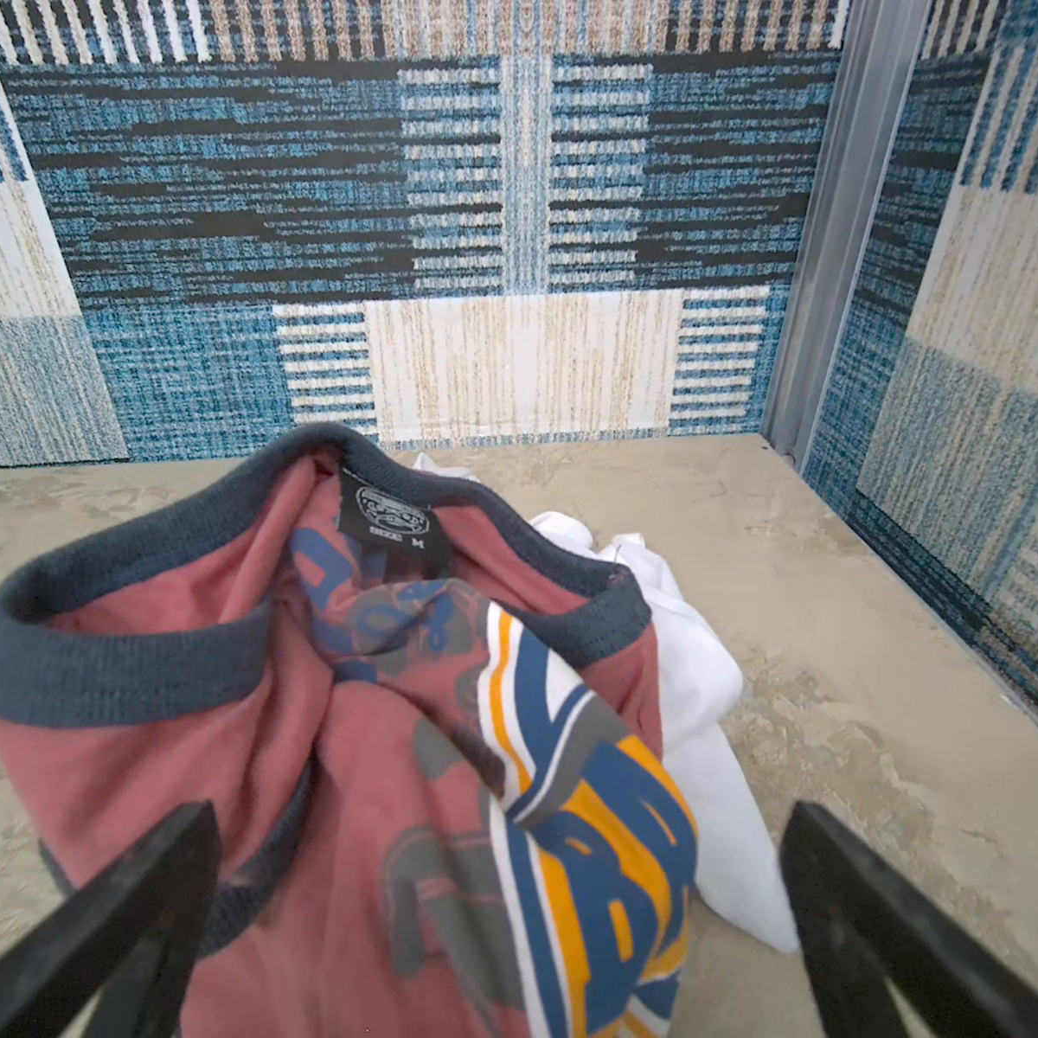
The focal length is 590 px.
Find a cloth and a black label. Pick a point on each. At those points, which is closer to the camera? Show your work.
Cloth: pixel (407, 726), depth ≈ 12.3 cm
Black label: pixel (396, 528), depth ≈ 18.5 cm
Comparison: 12.3 < 18.5
Closer to the camera: cloth
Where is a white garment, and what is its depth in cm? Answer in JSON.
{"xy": [701, 682], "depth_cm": 21.7}
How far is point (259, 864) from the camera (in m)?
0.120
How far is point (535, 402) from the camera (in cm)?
50.3
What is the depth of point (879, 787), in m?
0.233
